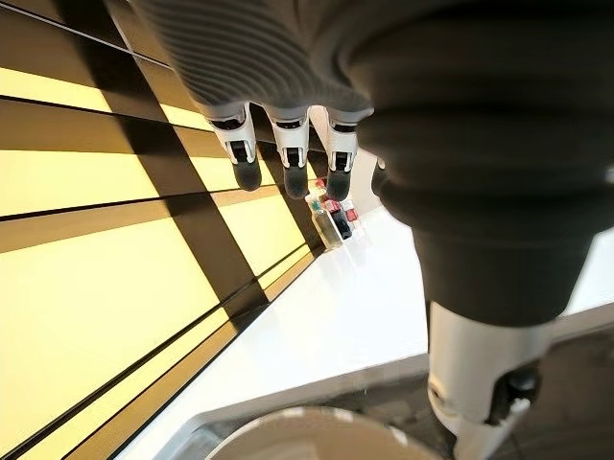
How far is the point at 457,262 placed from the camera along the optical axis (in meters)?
0.061

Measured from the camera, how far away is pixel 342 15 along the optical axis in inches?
1.99

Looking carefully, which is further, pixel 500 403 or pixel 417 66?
pixel 500 403

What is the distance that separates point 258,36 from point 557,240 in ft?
0.235

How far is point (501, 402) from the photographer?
0.246 ft

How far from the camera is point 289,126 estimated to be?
0.154 meters

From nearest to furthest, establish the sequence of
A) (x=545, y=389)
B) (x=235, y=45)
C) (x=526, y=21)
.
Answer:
(x=526, y=21)
(x=235, y=45)
(x=545, y=389)

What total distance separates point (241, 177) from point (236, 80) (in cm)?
9.0

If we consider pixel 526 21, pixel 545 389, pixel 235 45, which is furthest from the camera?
pixel 545 389

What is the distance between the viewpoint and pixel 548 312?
0.061 metres

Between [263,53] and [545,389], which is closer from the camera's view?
[263,53]

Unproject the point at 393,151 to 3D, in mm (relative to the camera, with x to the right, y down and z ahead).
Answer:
(16, -19, 58)

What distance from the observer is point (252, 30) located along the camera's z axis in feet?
0.212

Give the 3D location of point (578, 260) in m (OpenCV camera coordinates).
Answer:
(0.050, 0.002, 0.056)

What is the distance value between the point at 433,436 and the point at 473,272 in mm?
161

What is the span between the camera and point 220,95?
0.092m

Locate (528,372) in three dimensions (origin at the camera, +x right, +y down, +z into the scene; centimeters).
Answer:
(5.0, 2.9, 7.0)

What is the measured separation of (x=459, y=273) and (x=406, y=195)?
0.020m

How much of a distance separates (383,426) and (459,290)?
0.328ft

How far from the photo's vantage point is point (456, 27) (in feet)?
0.144

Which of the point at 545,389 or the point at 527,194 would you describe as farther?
the point at 545,389

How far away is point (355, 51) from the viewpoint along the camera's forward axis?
0.181ft

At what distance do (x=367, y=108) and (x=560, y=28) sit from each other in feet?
0.267
